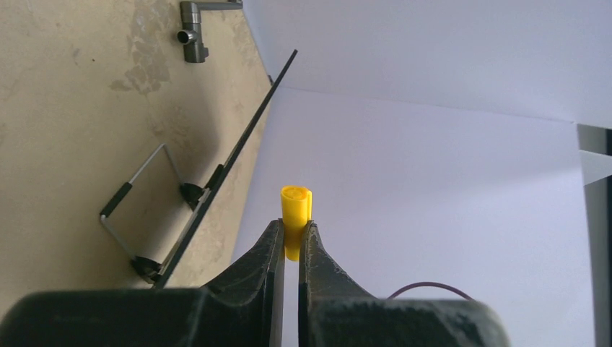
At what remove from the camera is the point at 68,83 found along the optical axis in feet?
1.028

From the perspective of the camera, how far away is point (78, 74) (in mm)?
322

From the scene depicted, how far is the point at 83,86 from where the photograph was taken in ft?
1.085

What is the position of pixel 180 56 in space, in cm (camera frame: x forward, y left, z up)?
(48.9, 20.8, 18.9)

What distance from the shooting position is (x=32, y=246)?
30.7 centimetres

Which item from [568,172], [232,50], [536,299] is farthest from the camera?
[568,172]

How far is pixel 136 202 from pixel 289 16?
52.9cm

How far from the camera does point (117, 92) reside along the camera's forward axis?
37.7cm

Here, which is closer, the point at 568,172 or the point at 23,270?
the point at 23,270

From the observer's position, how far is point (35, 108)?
11.25 inches

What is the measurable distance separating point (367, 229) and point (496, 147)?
450mm

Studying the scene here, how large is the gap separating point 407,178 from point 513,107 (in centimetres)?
36.0

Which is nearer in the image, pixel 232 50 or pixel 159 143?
pixel 159 143

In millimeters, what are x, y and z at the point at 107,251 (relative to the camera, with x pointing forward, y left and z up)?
(405, 269, -100)

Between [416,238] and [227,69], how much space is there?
2.113 feet

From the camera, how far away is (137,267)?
461mm

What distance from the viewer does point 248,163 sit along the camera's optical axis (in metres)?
0.885

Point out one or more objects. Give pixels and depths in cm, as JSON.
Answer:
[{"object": "cap", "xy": [295, 214], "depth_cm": 13.1}]
